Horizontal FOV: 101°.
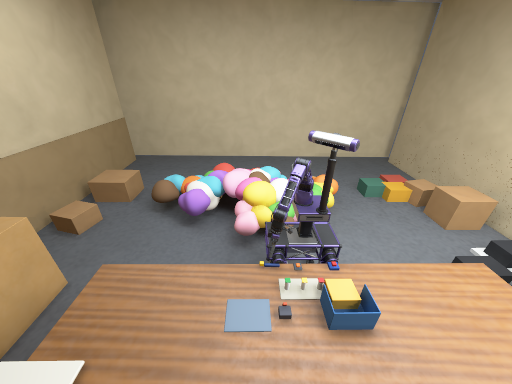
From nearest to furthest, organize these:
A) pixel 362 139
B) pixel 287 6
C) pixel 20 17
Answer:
pixel 20 17 < pixel 287 6 < pixel 362 139

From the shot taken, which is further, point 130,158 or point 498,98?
point 130,158

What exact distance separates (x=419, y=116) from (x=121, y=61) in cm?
603.7

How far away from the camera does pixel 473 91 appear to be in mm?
3121

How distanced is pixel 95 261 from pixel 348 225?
306.8 centimetres

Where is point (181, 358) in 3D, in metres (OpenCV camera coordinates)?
(-0.309, 0.690, 0.872)

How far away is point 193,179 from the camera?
3.06 meters

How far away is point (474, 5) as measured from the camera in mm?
3113

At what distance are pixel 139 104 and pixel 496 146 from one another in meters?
6.23

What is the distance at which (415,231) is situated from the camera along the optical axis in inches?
109.74

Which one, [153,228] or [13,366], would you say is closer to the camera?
[13,366]

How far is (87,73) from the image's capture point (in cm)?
347.6

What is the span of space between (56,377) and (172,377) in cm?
42.8

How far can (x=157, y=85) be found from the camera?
447.9 centimetres

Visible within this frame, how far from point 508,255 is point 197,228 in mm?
3435

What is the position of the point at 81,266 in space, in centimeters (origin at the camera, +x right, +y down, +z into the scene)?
(-182.7, 78.0, 220.4)

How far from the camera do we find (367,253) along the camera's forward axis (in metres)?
2.43

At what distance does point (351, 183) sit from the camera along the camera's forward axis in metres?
4.01

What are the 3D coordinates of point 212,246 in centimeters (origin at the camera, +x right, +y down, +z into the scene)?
(-51.4, 64.4, 248.9)

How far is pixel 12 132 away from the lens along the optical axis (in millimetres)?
2390

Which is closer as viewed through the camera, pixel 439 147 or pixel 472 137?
pixel 472 137

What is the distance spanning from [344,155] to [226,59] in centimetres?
349.8

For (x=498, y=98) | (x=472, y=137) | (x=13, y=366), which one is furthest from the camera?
(x=472, y=137)
